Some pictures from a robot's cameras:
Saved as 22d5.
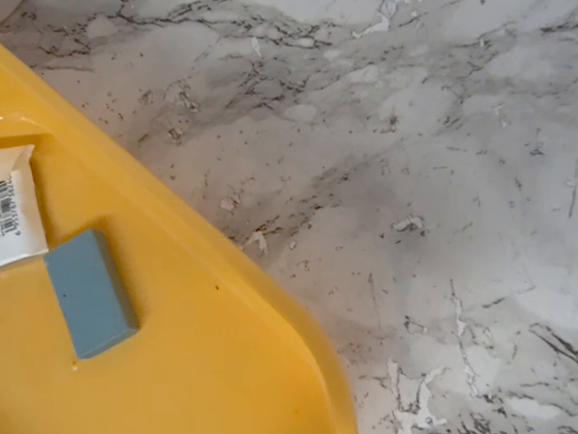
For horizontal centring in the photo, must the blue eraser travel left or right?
right
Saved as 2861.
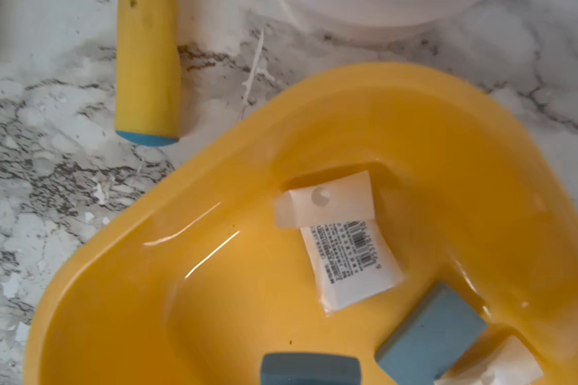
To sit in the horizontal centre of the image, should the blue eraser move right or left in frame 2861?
left
